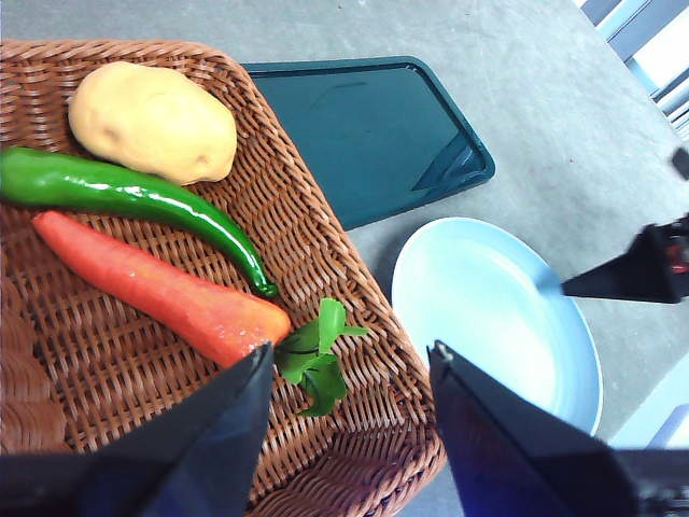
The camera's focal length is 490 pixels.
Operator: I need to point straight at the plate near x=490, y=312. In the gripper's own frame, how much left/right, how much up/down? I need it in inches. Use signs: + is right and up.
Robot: +4.5, -4.4
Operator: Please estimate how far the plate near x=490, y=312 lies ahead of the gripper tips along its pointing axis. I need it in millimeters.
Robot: 247
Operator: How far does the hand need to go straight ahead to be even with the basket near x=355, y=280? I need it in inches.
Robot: 5.6
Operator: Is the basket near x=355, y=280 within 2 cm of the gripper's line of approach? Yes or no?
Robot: No
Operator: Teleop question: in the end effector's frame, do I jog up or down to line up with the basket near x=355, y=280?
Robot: down
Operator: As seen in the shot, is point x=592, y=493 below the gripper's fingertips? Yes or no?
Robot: Yes
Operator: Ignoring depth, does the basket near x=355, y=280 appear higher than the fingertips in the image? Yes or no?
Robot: Yes
